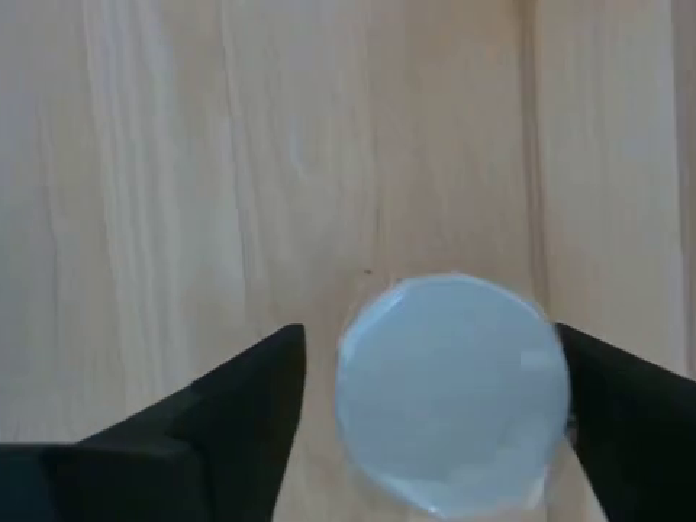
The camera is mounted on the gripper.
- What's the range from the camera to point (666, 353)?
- About 14.1 cm from the camera.
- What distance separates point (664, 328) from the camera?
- Depth: 14.1 cm.
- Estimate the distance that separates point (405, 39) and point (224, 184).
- Just about 7.4 cm.
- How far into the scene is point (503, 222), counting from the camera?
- That's 14.6 cm.
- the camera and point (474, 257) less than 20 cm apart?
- Yes
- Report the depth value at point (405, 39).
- Depth: 14.7 cm.
